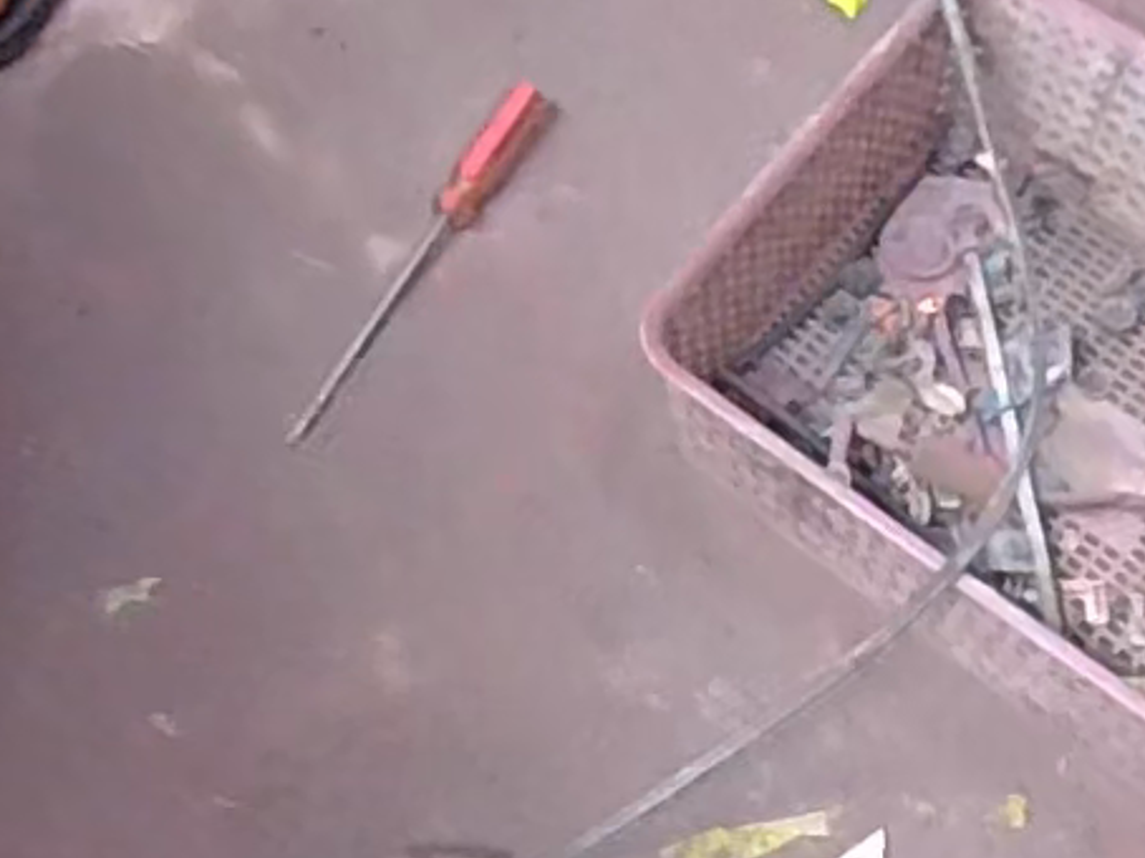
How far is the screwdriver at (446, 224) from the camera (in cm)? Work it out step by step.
Edges: (541, 90), (288, 444)
True size parallel to the image plane: about 21.2 cm
Size in pixels = sqrt((541 - 288)^2 + (444 - 90)^2) = 435 px
Focal length: about 1430 px
Depth = focal length * true size / size in pixels = 1430 * 21.2 / 435 = 69.7 cm
